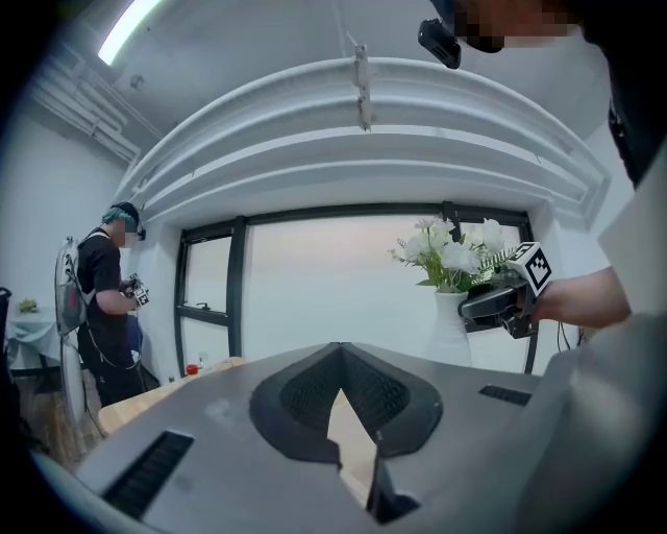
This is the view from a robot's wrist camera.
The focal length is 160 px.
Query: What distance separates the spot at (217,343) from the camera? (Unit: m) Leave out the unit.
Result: 1.106
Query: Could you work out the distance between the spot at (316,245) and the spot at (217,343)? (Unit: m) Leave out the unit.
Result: 1.222
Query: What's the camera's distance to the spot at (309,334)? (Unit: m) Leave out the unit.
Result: 1.044
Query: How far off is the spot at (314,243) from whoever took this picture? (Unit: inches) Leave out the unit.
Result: 44.8
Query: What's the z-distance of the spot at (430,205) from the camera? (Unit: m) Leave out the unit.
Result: 1.020
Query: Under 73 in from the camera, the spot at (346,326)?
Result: Yes.
